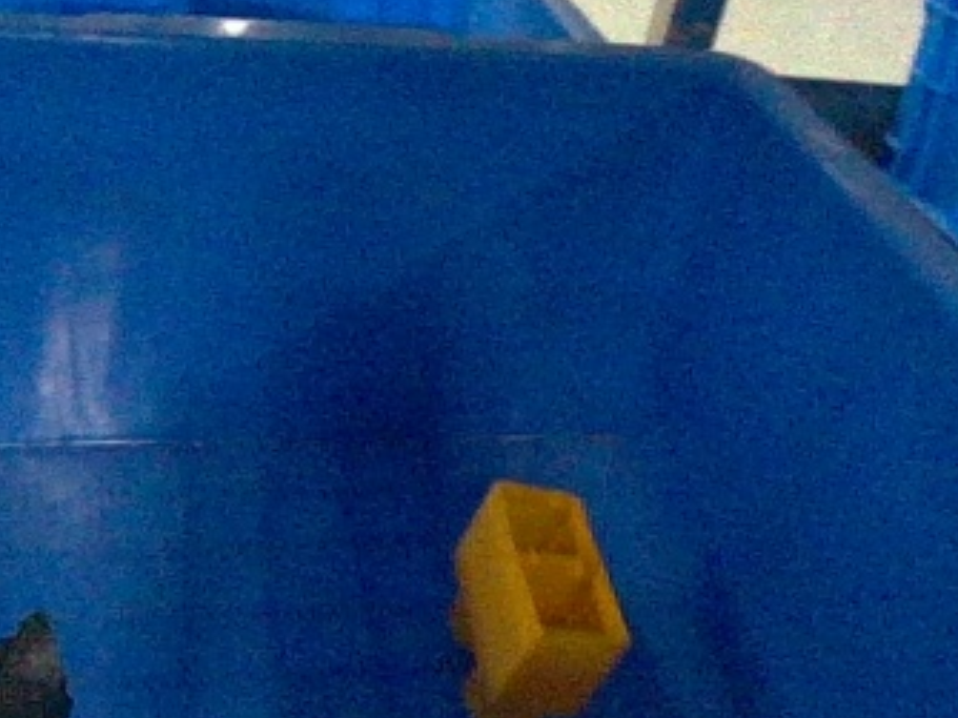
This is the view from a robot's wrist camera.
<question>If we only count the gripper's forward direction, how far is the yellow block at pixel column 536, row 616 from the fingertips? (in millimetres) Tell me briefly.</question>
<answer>Something like 186 millimeters.</answer>
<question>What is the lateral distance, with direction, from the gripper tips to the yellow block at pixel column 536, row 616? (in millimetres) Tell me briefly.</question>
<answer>23 millimeters to the right, roughly.</answer>
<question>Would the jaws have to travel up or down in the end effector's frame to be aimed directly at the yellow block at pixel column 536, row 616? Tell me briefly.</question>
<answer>Shift down.</answer>
